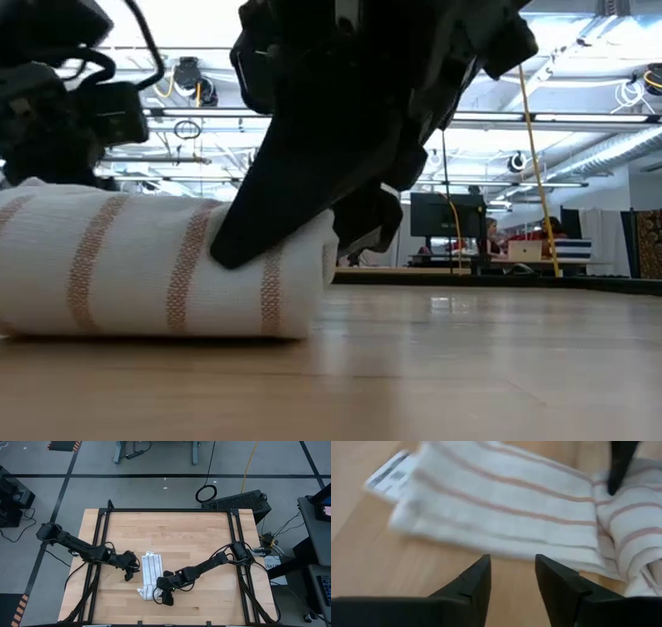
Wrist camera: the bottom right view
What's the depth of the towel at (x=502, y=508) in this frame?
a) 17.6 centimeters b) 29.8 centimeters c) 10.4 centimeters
a

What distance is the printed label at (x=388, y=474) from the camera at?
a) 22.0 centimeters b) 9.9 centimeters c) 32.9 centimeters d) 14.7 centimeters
d

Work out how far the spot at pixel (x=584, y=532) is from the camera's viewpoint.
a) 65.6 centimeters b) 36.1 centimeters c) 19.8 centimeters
c

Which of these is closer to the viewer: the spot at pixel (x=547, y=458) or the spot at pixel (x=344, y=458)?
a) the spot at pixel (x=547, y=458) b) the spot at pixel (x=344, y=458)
b

